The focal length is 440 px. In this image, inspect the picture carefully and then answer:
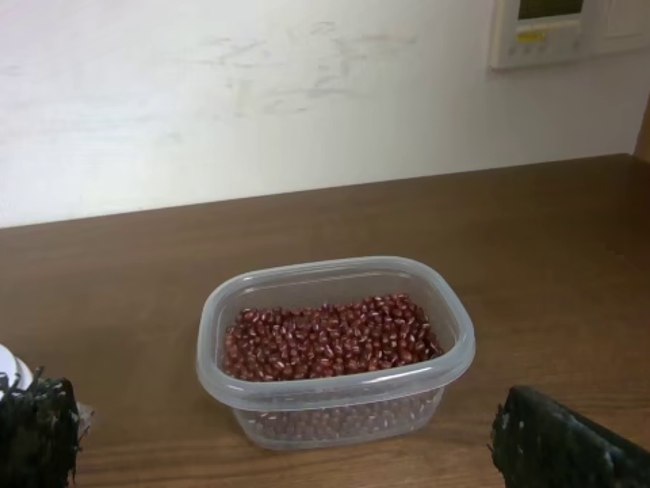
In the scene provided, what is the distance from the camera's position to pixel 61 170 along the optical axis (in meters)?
0.563

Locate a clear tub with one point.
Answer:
(329, 354)

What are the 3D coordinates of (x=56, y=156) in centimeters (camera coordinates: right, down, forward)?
(-35.6, -11.6, 55.3)

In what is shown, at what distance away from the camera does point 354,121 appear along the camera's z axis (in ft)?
1.969

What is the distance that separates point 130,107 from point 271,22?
0.678 feet

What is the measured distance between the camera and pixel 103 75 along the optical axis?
20.46 inches

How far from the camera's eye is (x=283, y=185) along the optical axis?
62.7cm

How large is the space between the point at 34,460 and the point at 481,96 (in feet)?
2.116

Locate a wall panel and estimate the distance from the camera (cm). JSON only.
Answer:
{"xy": [547, 27], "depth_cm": 57.4}

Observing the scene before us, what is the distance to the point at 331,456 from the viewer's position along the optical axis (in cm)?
27.1

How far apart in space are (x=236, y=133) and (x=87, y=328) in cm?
31.4

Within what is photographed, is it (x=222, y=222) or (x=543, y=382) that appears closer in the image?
(x=543, y=382)

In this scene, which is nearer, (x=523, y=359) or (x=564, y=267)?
(x=523, y=359)

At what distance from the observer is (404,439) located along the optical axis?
0.280 metres

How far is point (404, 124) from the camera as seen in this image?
61.4 centimetres

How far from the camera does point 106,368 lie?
1.126ft

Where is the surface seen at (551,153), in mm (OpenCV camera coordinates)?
(334, -133, 672)

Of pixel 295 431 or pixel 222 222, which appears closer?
pixel 295 431

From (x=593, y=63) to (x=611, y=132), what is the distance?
112 mm
